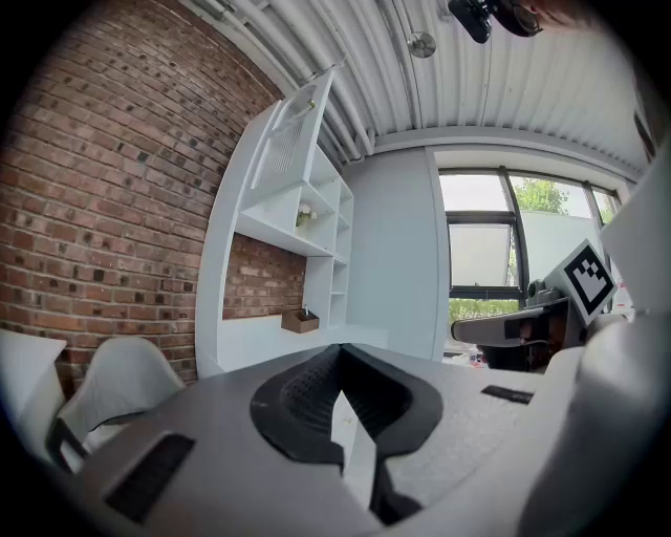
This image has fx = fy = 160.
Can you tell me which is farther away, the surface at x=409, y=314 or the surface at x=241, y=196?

The surface at x=409, y=314 lies farther out.

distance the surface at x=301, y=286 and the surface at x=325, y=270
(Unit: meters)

roughly 0.29 metres

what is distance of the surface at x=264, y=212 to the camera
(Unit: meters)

Estimated at 0.83 metres.

